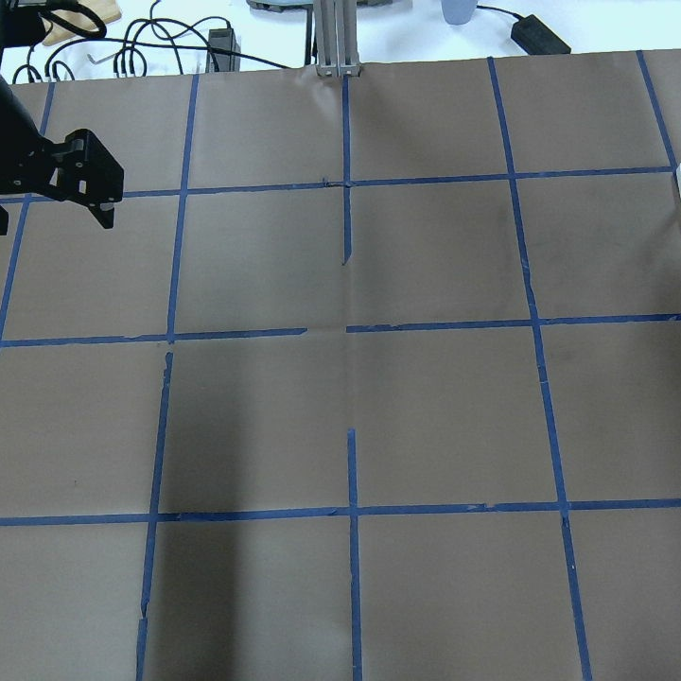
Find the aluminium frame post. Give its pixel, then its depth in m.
(337, 26), 0.976 m
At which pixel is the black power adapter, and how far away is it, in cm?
(530, 33), 116.6 cm
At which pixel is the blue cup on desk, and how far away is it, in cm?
(458, 12), 119.1 cm
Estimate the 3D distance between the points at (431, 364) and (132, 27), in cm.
85.7
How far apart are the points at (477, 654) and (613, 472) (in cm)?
26.6
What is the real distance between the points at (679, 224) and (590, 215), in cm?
11.8
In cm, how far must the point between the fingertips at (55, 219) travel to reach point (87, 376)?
35.7
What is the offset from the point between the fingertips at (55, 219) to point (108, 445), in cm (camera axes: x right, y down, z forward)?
-4.8, 23.6, 27.1
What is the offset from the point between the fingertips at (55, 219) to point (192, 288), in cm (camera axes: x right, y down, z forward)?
3.9, 3.1, 36.0
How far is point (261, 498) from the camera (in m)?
0.797
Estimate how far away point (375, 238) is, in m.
0.942
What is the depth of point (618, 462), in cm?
79.6
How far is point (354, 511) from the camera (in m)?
0.784
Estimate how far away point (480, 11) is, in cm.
121.5
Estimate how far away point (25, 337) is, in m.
0.905
